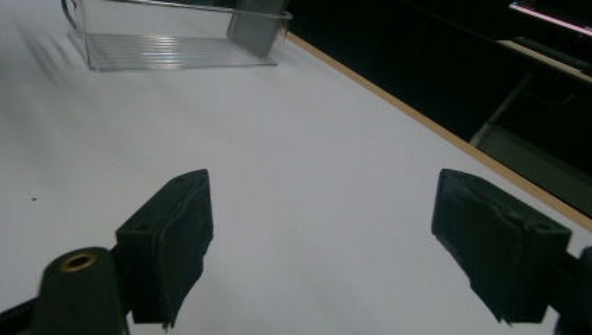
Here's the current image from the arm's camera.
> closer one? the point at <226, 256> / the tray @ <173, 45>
point at <226, 256>
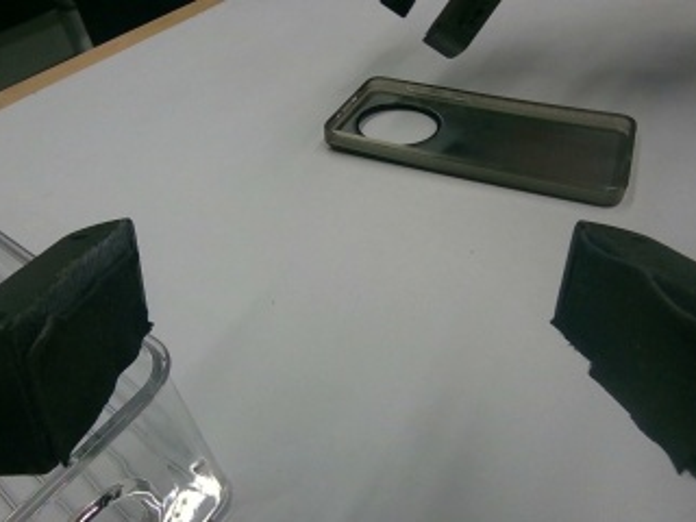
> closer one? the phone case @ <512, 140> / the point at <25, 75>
phone case @ <512, 140>
